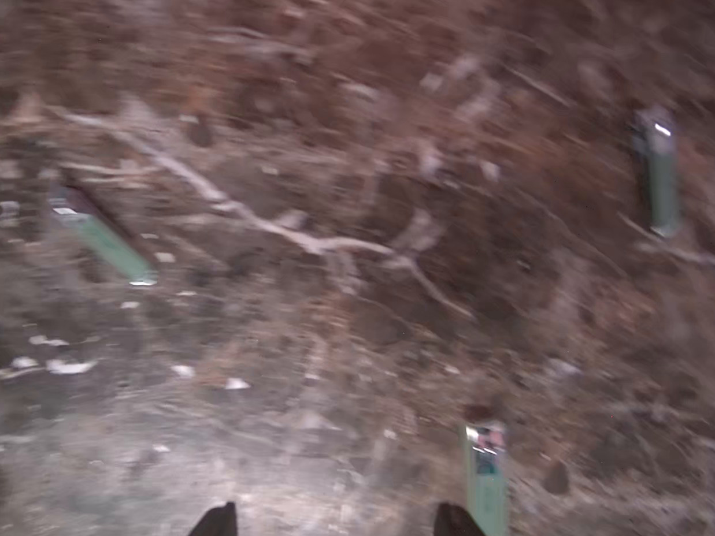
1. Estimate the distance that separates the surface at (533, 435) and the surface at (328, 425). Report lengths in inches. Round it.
4 in
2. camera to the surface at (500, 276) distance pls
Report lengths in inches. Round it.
8 in
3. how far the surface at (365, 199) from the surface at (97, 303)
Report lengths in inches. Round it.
6 in
